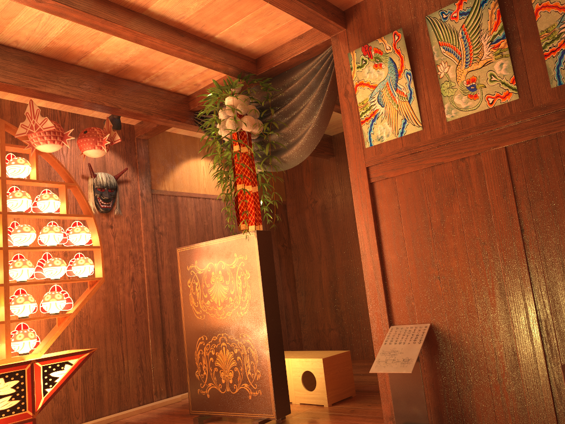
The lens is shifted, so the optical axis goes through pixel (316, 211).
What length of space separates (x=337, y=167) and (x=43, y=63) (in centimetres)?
318

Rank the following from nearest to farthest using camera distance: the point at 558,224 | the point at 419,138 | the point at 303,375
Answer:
the point at 558,224, the point at 419,138, the point at 303,375

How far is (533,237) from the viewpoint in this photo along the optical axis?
7.75 feet

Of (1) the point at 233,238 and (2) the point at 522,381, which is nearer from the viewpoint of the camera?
(2) the point at 522,381

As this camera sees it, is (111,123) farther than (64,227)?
No

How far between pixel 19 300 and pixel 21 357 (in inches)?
13.5

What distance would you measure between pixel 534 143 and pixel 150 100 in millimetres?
2787

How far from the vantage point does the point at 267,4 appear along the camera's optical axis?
293 cm

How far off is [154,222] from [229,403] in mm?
1971

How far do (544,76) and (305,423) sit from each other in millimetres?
2405

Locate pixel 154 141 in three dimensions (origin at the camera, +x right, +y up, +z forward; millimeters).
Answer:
(-1568, 679, 4708)

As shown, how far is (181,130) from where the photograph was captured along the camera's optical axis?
4861mm

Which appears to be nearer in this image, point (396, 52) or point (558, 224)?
point (558, 224)

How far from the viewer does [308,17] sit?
2903 mm

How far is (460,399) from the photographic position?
8.38 feet

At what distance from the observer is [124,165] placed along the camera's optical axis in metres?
4.41

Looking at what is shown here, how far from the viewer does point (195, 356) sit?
3472 millimetres

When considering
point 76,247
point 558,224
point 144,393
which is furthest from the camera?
point 144,393

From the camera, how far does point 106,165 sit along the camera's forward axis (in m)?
4.27

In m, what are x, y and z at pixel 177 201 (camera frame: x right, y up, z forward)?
(-1.37, 0.10, 4.79)

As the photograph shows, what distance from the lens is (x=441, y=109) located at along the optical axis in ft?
8.74

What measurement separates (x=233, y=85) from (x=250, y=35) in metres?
0.36

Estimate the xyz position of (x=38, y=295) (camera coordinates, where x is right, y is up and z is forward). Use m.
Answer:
(-2.08, -0.62, 3.64)
